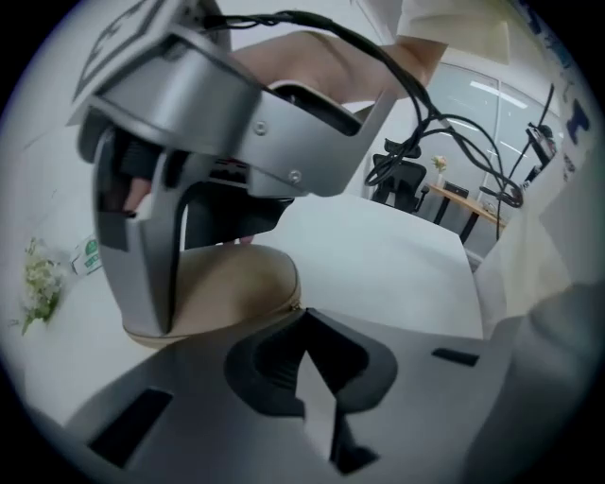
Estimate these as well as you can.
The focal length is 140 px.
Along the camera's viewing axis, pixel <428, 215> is 143cm out.
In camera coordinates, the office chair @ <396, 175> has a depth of 123cm.
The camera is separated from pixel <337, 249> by 20cm.
